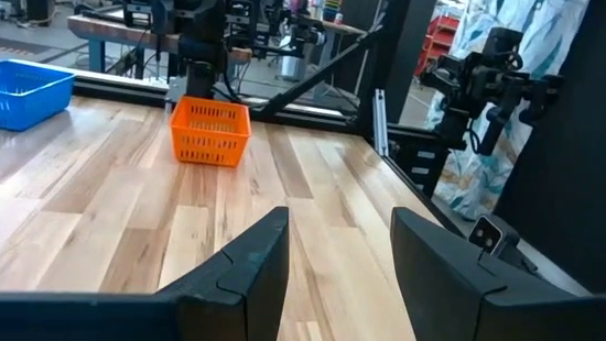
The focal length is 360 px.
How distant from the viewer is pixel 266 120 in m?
0.76

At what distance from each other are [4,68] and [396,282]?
0.67 meters

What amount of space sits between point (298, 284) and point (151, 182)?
0.774 ft

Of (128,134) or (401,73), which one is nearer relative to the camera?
(128,134)

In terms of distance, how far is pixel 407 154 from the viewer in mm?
838

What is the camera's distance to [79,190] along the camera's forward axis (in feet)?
1.33

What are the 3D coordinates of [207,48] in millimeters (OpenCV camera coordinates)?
(-172, -220, 643)

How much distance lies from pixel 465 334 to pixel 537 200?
2416mm

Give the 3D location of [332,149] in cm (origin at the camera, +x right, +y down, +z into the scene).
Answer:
(5.7, -4.2, 69.8)

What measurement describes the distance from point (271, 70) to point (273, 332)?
4.55 meters

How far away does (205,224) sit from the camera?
1.296 ft

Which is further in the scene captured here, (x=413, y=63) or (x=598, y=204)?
(x=413, y=63)

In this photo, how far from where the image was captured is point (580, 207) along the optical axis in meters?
1.82

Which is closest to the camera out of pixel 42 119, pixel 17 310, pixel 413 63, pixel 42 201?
pixel 17 310

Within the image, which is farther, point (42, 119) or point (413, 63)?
point (413, 63)

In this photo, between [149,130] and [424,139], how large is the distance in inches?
23.28

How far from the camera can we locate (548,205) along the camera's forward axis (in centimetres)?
199.3

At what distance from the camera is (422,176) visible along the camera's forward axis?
2.859ft

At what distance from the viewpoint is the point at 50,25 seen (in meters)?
4.83

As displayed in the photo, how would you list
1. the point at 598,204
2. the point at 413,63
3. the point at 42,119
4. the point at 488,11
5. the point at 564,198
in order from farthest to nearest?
the point at 413,63 → the point at 488,11 → the point at 564,198 → the point at 598,204 → the point at 42,119

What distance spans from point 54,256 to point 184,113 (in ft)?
1.12

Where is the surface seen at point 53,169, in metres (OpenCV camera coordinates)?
(-0.298, -0.001, 0.430)

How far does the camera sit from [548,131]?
6.470 ft
